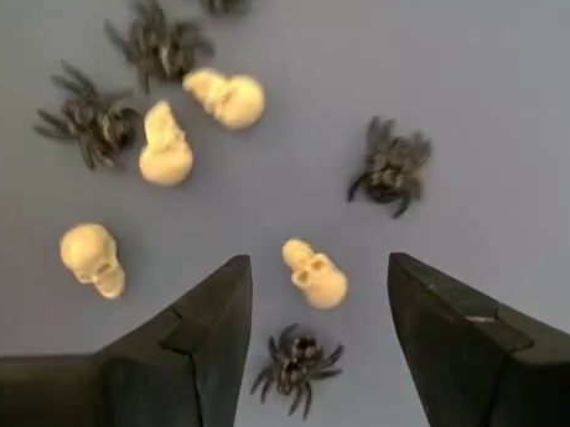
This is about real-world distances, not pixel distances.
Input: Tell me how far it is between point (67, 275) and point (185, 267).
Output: Approximately 3.9 cm.
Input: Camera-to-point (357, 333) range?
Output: Approximately 14.5 cm.
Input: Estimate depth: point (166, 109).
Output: Approximately 12.5 cm.
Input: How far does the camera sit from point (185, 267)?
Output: Approximately 13.7 cm.
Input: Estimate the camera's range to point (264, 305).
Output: Approximately 14.1 cm.
